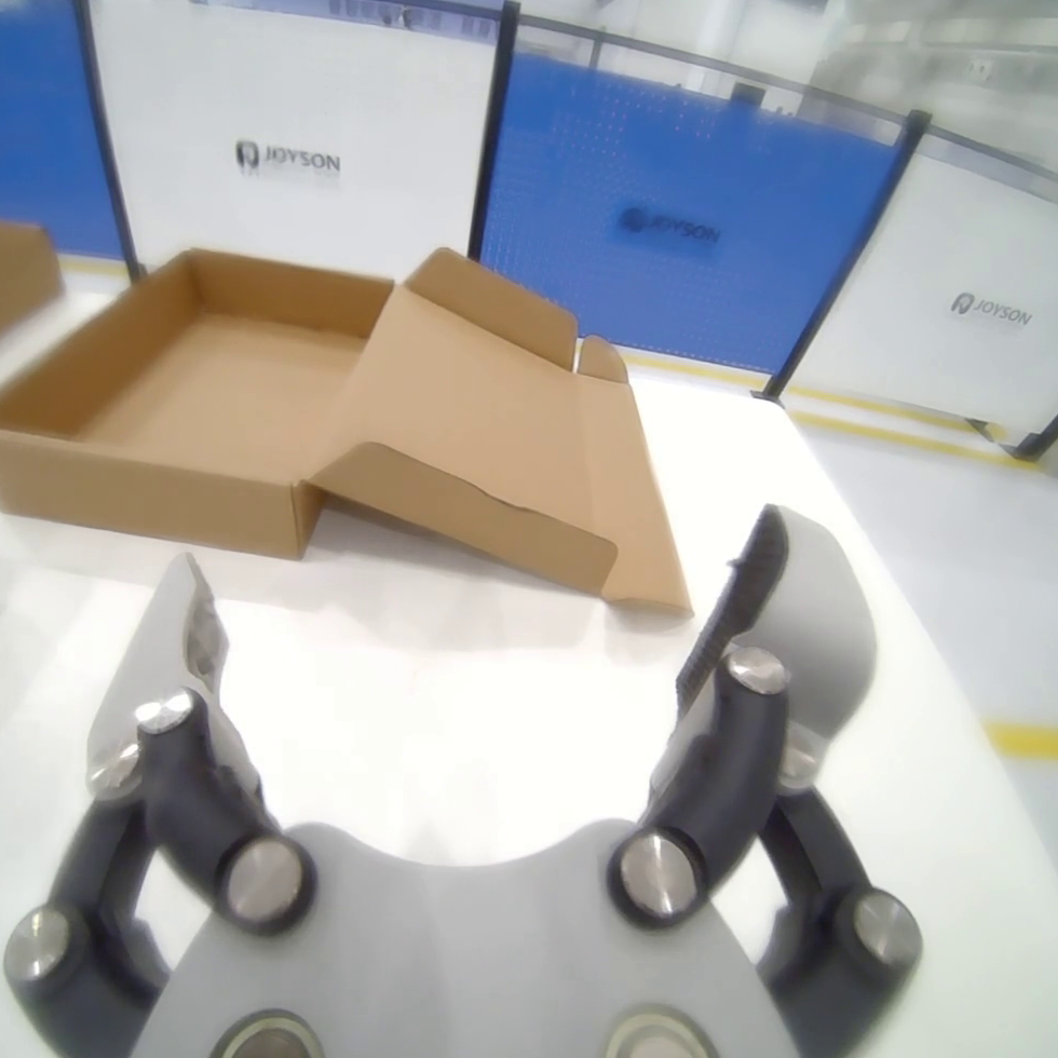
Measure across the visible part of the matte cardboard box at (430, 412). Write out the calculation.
Physical span: about 48.9 cm
Opposite edges: (43, 358), (644, 442)
Span in the image = sqrt((644 - 43)^2 + (442 - 358)^2) = 607 px
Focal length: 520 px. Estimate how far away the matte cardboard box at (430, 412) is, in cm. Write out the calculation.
Distance from the camera = focal length * physical span / span in the image = 520 * 48.9 / 607 = 41.9 cm
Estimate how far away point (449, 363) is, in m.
0.451
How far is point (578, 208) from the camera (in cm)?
201.7
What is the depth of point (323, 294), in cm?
52.7
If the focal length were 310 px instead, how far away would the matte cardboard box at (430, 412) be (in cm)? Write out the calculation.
Distance from the camera = focal length * physical span / span in the image = 310 * 48.9 / 607 = 25.0 cm
